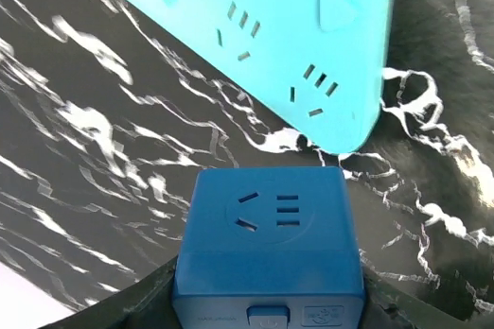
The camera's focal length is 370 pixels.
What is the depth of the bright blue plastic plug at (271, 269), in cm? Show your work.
Real size ≈ 5.7 cm
Endpoints: (176, 269), (361, 269)
Size in pixels = 361 − 176 = 185 px
Depth = focal length × real size ÷ size in pixels = 370 × 5.7 ÷ 185 = 11.4 cm
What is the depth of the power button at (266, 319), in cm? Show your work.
Real size ≈ 1.3 cm
Endpoints: (248, 319), (289, 319)
Size in pixels = 289 − 248 = 41 px
Depth = focal length × real size ÷ size in pixels = 370 × 1.3 ÷ 41 = 11.7 cm
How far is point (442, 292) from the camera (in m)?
0.24
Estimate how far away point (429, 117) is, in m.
0.19
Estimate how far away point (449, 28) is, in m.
0.17
